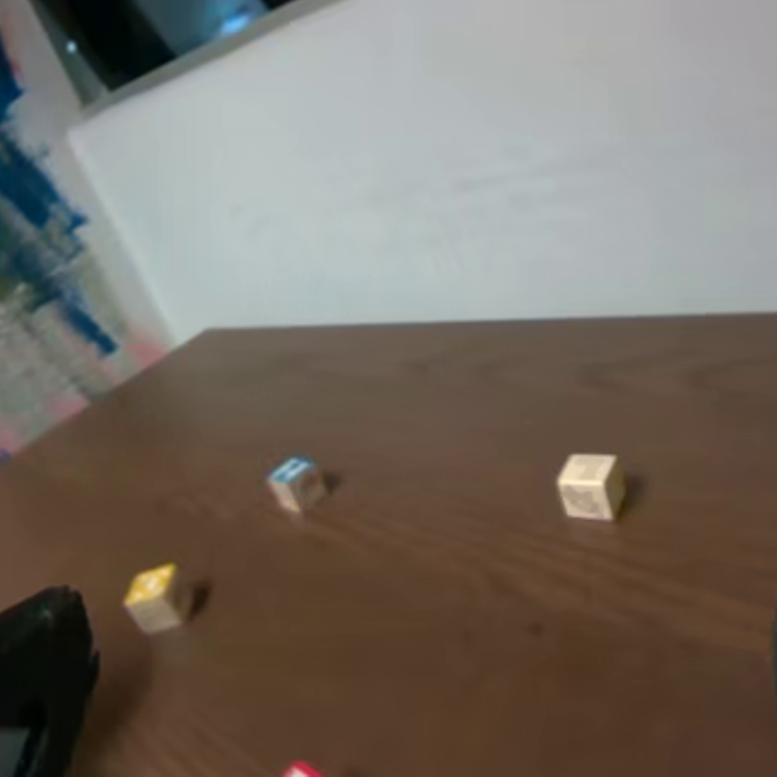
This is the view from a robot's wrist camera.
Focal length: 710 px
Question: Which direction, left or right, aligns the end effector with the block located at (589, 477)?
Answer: right

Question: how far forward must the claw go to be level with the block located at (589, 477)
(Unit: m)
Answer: 0.294 m

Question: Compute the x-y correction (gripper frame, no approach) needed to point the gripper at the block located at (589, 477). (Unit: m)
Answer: right by 0.100 m, down by 0.157 m

